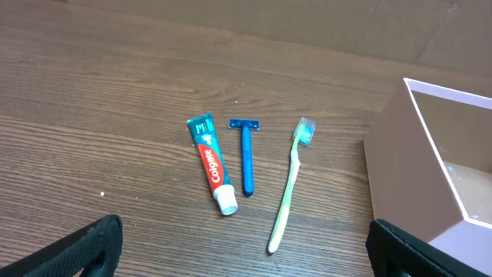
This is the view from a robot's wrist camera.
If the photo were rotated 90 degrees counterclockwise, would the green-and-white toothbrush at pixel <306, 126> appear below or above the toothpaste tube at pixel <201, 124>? above
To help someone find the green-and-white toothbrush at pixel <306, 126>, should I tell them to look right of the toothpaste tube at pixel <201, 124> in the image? yes
